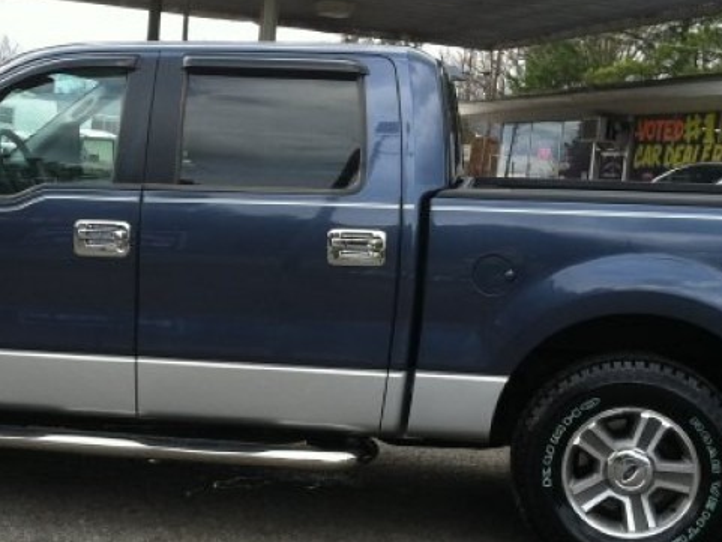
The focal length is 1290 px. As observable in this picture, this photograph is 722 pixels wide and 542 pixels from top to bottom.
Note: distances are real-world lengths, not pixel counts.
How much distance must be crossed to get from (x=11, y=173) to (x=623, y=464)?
274cm

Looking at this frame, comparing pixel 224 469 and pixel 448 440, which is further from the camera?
pixel 224 469

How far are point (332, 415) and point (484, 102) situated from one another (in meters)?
30.3

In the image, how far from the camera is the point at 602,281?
196 inches

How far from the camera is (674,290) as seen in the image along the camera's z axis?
4.94m

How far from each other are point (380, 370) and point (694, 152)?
23637 millimetres

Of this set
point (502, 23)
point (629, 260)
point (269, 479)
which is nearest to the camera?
point (629, 260)

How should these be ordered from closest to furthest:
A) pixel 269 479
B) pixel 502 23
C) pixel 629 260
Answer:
1. pixel 629 260
2. pixel 269 479
3. pixel 502 23

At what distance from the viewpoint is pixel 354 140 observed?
5234mm

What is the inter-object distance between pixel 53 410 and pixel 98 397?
0.22 meters

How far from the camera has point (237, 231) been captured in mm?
5100

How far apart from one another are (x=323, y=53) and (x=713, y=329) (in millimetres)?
1886

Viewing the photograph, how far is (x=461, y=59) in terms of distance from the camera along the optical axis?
64722mm

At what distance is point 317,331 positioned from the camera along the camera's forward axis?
16.7 feet

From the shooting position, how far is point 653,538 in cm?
506

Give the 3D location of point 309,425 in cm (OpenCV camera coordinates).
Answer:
(-21, 63, 518)

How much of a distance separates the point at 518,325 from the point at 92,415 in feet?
5.83

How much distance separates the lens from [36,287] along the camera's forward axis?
517 cm

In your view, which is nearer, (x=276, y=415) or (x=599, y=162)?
(x=276, y=415)

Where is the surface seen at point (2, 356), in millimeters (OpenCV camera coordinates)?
(-1474, 351, 5183)

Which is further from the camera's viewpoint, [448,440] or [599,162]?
[599,162]

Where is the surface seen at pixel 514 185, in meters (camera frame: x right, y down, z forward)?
(0.66, -0.37, 5.69)

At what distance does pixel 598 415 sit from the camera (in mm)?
5039
